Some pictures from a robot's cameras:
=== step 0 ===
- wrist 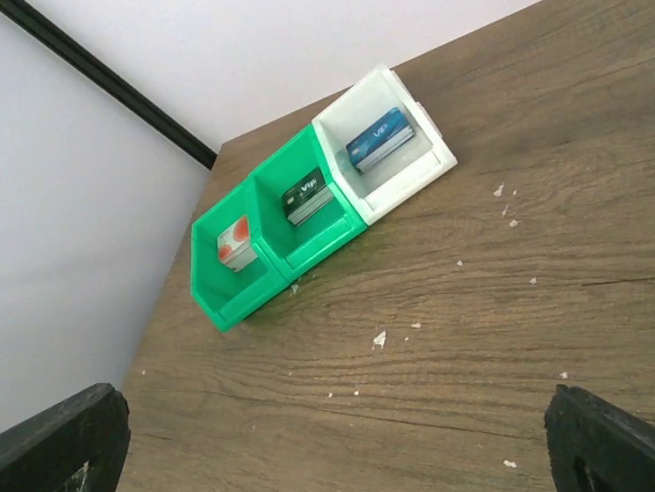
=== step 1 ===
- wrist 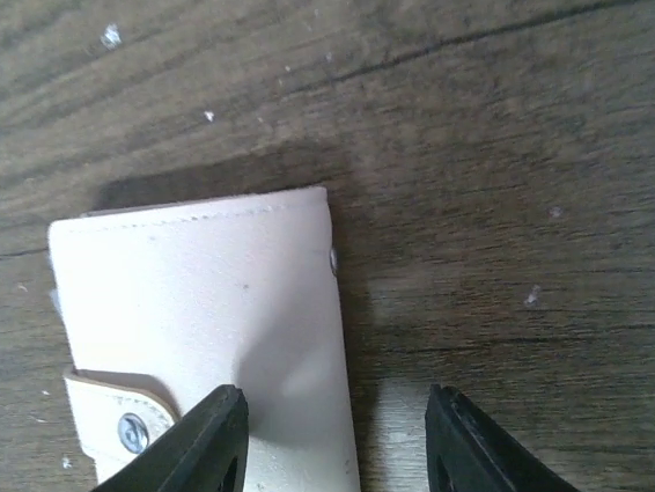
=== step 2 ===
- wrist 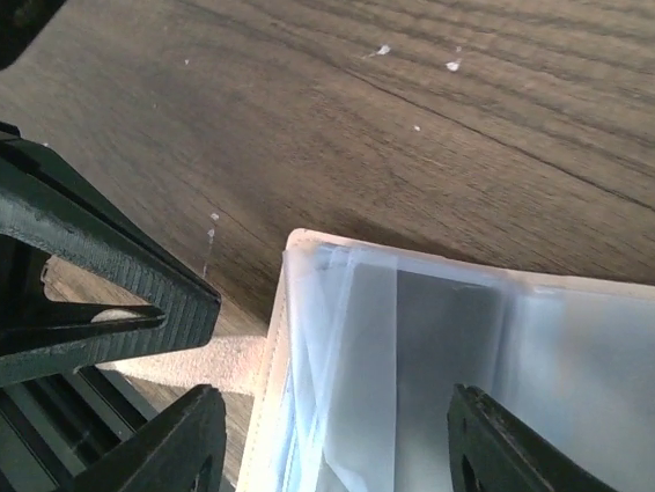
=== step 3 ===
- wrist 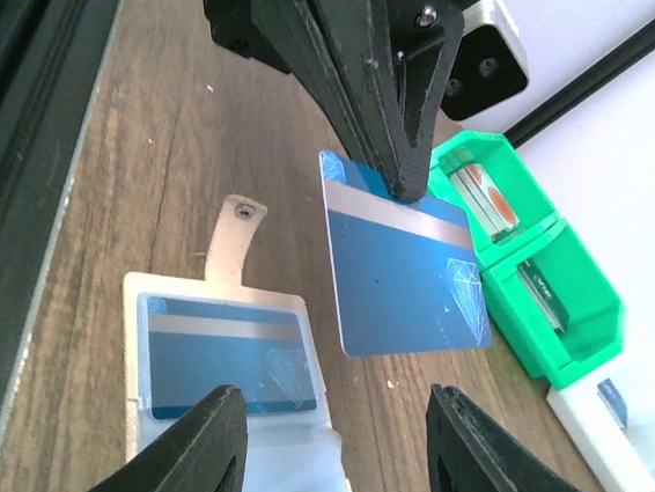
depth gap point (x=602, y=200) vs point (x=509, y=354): 30 cm
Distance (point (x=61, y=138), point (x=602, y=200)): 76 cm
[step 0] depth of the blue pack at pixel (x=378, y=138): 59 cm
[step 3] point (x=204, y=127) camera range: 30 cm
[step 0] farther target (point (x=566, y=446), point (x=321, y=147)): Point (x=321, y=147)
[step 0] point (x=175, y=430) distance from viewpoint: 60 cm
